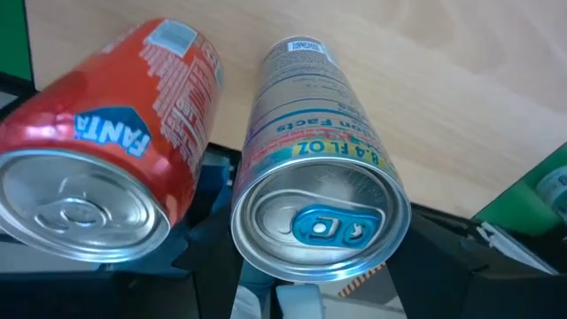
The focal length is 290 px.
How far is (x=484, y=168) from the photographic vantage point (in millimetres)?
264

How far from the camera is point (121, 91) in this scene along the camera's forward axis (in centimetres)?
9.9

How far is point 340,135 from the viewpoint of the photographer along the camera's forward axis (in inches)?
3.26

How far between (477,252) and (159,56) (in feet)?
0.444

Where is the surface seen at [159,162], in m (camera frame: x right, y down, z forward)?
(-0.042, 0.000, 0.094)

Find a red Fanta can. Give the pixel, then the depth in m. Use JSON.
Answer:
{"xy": [106, 177], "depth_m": 0.088}

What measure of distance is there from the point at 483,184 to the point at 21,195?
0.334 metres

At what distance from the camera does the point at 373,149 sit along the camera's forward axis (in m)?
0.083

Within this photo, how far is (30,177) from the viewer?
87 millimetres

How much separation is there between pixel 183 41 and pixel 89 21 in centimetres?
6.7

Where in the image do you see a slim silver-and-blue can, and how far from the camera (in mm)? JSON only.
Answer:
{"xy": [310, 168], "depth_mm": 79}

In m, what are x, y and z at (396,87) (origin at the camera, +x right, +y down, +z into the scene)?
(0.080, -0.054, 0.206)

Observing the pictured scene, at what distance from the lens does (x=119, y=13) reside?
16.5cm

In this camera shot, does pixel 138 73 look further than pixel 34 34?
No

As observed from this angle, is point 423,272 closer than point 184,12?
Yes

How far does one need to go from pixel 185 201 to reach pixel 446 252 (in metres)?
0.086

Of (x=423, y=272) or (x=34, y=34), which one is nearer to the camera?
(x=423, y=272)

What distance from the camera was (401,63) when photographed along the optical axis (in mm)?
195

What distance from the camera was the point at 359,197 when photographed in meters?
0.083
